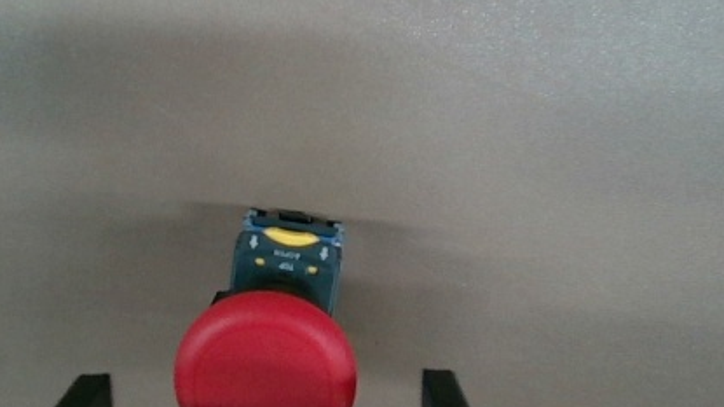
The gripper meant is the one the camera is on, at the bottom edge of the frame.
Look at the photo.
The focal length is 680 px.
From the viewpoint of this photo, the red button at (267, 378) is 14 cm away.
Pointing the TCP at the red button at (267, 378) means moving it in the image up.
